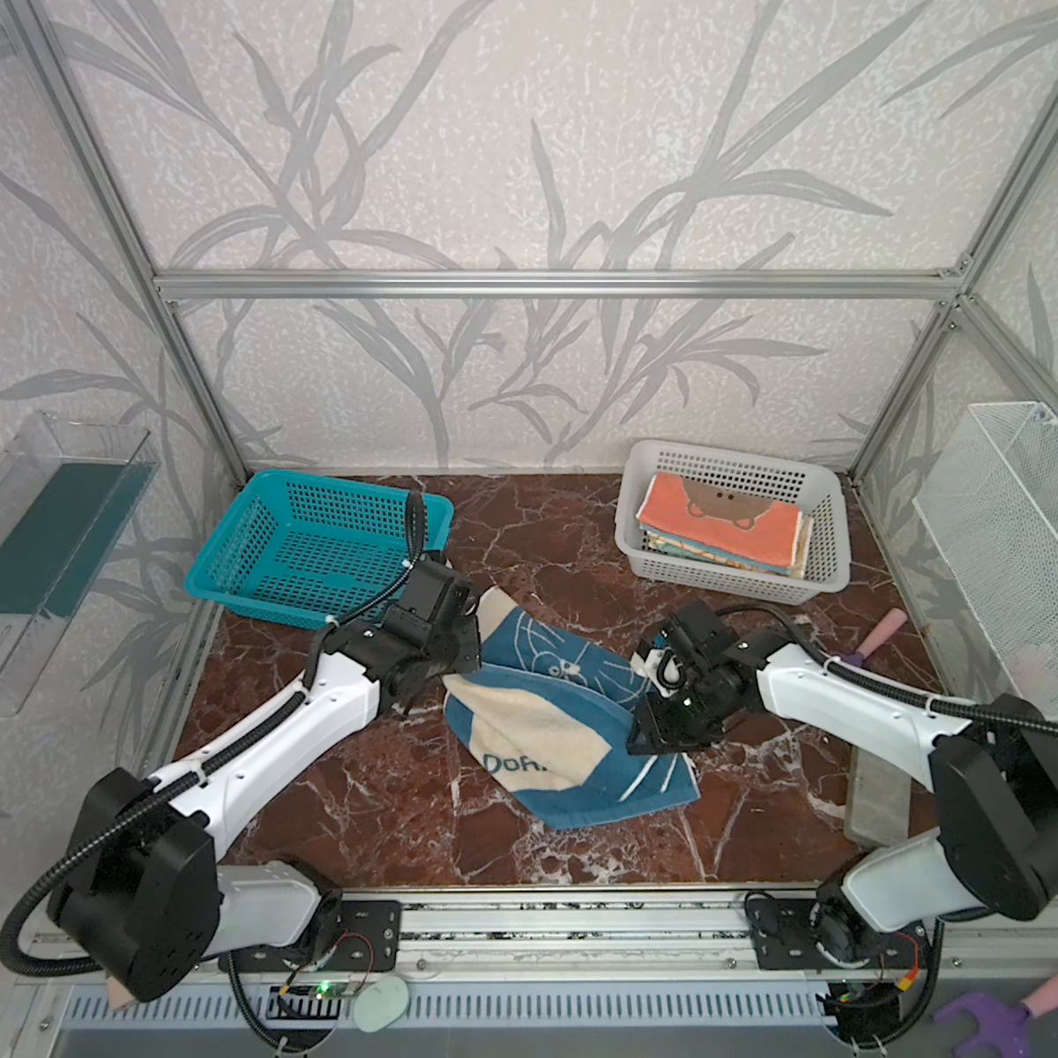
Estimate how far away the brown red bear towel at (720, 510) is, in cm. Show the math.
Opposite edges: (638, 483), (801, 536)
Actual size ~ 27.9 cm
Size in the image = sqrt((801 - 638)**2 + (536 - 483)**2) = 171 px
Focal length ~ 650 px
Depth = focal length * actual size / size in the image = 650 * 27.9 / 171 = 106.1 cm
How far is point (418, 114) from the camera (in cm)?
81.8
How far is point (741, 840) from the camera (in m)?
0.834
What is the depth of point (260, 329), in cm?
104.9
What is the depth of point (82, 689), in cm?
85.4
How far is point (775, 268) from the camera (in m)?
0.983
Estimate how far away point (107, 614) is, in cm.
90.2
